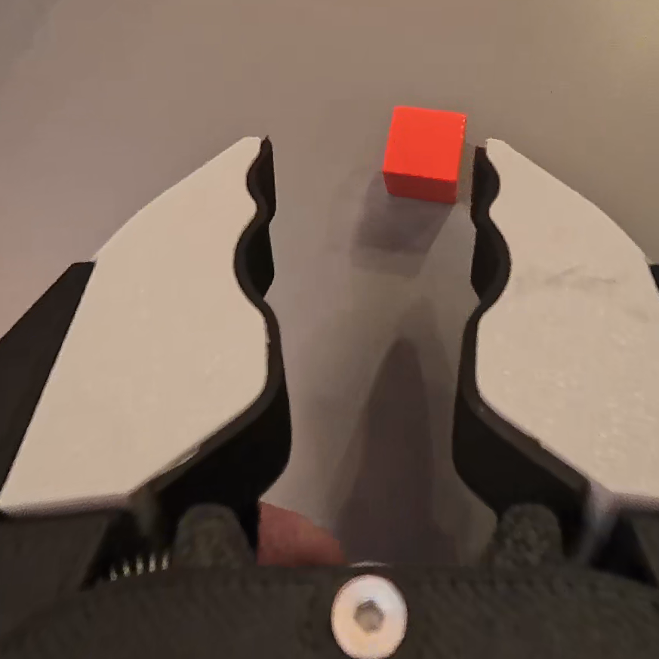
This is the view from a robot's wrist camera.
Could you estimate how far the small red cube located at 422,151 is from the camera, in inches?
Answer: The small red cube located at 422,151 sits about 6 inches away.
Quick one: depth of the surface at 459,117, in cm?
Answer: The camera is 15 centimeters from the surface at 459,117.
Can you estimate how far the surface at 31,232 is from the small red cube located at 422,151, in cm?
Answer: 13 centimeters
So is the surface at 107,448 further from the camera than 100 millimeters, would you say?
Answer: no
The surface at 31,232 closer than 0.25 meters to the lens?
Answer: yes
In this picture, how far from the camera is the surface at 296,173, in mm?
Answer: The depth is 183 millimeters.
